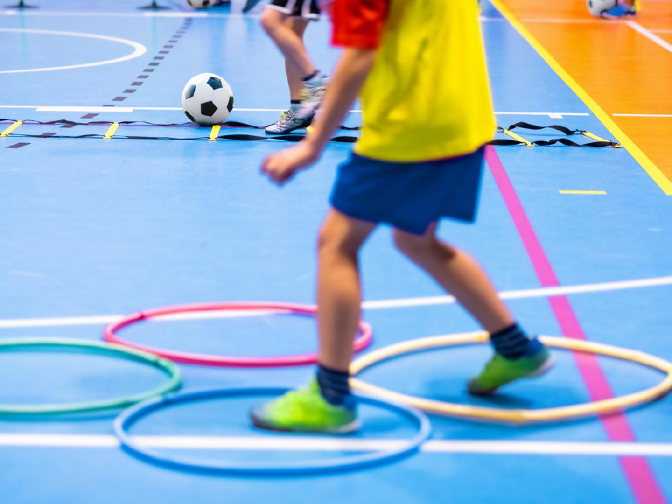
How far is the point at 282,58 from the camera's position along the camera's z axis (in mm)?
12553

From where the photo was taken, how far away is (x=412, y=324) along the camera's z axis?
15.4ft

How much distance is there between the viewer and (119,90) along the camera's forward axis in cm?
1045

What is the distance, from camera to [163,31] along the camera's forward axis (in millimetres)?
14866

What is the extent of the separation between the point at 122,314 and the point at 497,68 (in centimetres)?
811

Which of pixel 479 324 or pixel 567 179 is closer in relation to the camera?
pixel 479 324

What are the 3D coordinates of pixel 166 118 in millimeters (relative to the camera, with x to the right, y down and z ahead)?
(-1418, -1118, 9140)

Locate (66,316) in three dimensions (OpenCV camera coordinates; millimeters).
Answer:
(-1167, 279, 4718)

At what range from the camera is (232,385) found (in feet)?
13.3

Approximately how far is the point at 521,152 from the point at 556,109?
1.82 m

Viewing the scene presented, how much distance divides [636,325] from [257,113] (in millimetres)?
5207

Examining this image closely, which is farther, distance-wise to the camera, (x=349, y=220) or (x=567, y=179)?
(x=567, y=179)

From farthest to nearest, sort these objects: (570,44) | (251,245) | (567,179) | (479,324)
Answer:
(570,44) → (567,179) → (251,245) → (479,324)

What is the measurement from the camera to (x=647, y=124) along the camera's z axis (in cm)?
923

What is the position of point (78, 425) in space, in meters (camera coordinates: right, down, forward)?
(-0.87, 0.59, 3.68)

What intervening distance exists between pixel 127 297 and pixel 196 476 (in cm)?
177

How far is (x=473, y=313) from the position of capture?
384cm

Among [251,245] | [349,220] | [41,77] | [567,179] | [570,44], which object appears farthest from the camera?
[570,44]

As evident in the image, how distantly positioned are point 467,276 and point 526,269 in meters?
1.75

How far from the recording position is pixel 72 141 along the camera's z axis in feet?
27.1

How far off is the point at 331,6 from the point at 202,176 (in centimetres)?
404

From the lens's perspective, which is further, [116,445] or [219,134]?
[219,134]

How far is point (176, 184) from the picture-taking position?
23.1 feet
